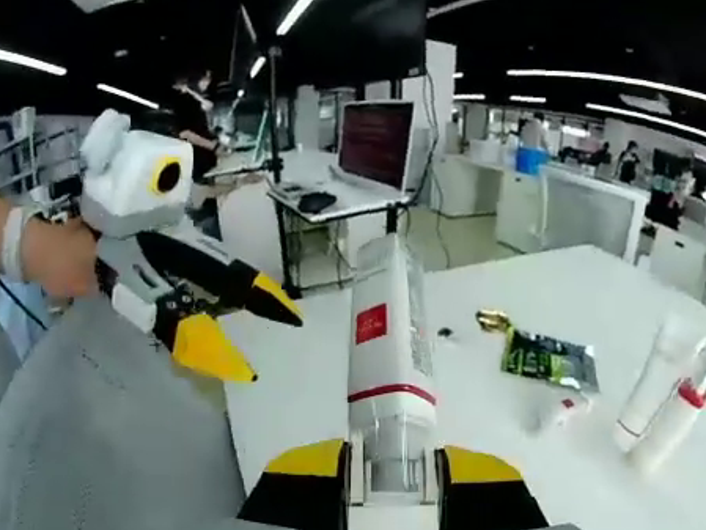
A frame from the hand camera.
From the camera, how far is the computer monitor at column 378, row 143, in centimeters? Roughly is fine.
About 82 centimeters.
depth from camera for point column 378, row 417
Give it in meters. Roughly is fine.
About 0.10 meters.
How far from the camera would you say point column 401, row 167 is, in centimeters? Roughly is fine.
About 75 centimeters.
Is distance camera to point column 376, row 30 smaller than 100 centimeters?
Yes.
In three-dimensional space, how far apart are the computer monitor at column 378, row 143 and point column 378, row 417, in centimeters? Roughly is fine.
About 81 centimeters.
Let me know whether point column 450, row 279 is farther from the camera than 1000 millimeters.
No.
